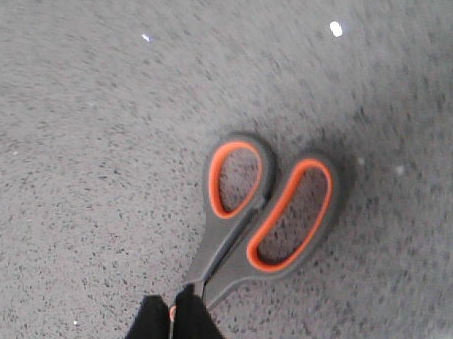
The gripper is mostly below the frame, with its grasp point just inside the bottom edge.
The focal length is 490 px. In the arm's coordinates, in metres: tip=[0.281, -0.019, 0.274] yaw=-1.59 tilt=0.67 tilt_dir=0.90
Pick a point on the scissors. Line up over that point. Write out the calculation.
Scissors: at (227, 259)
Where the gripper would land: (326, 271)
Offset right in the image ≈ -0.051 m
Offset up in the image ≈ 0.002 m
Image right, in the arm's axes = (cos(yaw), sin(yaw)) = (cos(-1.59), sin(-1.59)) = (-0.019, -1.000)
Image up, in the arm's axes = (-sin(yaw), cos(yaw)) = (1.000, -0.019)
Move = offset right × image right + offset up × image up = -0.051 × (-0.019, -1.000) + 0.002 × (1.000, -0.019) = (0.003, 0.051) m
New position = tip + move = (0.281, -0.019) + (0.003, 0.051) = (0.284, 0.032) m
Length of the move = √(0.003² + 0.051²) = 0.051 m
Lined up before the move (within 0.02 m)? 0.051 ≥ 0.02, so no
